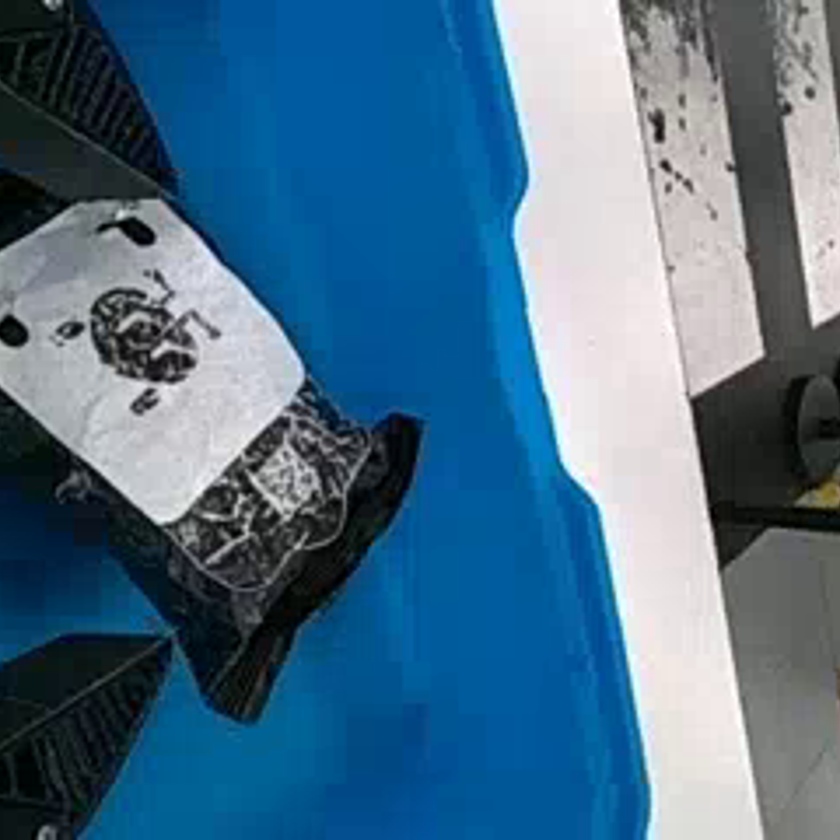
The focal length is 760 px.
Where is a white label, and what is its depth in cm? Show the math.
Position in the image: (113, 327)
Opposite edges: (28, 240), (239, 450)
Span in pixels = √((239 - 28)² + (450 - 240)²) = 298 px
True span ≈ 6.2 cm
Depth = focal length × true span / span in pixels = 760 × 6.2 / 298 = 15.8 cm
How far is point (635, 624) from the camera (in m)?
0.354
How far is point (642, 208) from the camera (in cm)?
36.0
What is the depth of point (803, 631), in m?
2.219
